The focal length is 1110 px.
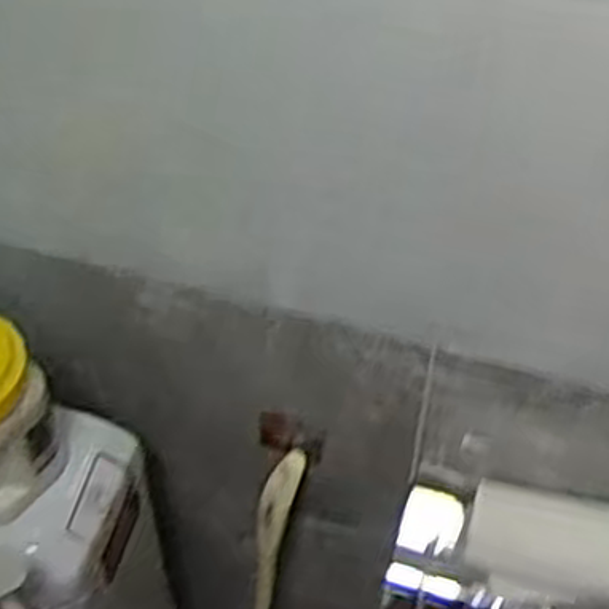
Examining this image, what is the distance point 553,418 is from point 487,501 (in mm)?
95

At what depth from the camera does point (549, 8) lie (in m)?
0.56

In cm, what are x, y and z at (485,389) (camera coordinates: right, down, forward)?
(12.8, 6.0, 79.1)

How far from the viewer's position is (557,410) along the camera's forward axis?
78.5 centimetres

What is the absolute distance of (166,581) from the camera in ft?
3.88

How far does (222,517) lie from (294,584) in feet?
0.32

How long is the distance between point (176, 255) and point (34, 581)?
25.6 cm

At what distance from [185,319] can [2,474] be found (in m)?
0.18

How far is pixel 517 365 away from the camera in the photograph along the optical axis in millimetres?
747

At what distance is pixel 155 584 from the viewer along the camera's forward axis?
3.861 feet

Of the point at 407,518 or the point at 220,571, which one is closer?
the point at 407,518

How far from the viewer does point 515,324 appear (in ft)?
2.39

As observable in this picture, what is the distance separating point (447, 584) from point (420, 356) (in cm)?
21.3

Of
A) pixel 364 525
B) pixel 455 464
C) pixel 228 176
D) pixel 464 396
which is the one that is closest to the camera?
pixel 228 176

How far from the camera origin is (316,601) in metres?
1.10

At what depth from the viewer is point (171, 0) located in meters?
0.61

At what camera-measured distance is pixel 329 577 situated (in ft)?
3.60

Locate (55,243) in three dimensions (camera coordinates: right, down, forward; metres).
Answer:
(-0.180, -0.044, 0.797)

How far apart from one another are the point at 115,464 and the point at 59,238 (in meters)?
0.19

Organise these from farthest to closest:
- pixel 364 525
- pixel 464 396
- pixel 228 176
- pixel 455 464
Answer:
pixel 364 525 → pixel 455 464 → pixel 464 396 → pixel 228 176

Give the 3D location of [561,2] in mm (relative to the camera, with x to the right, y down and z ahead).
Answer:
(130, -153, 552)

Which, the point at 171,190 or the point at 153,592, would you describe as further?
the point at 153,592

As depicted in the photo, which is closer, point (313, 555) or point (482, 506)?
point (482, 506)
